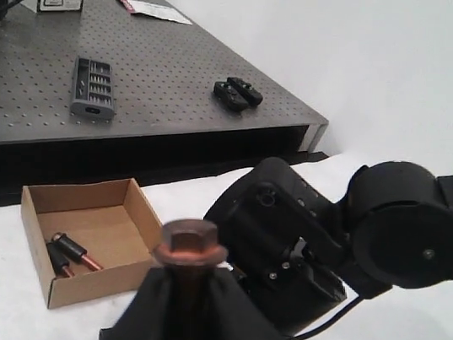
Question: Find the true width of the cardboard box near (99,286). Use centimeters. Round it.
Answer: 16

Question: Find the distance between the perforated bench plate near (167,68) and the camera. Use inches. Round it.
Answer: 38

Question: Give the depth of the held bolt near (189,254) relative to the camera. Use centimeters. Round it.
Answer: 11

